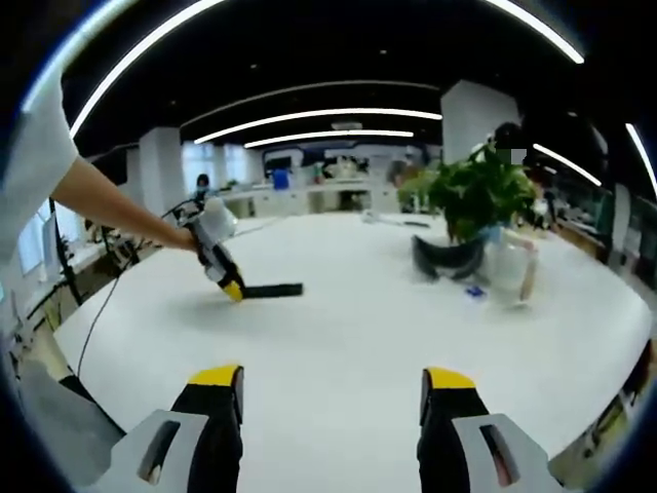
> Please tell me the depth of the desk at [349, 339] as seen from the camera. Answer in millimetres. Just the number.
315
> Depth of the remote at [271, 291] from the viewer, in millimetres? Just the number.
435
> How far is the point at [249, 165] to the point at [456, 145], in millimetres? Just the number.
3931
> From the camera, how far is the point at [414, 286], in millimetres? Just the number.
441
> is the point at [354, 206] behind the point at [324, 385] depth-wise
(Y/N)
Y.
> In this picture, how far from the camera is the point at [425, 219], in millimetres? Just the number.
980
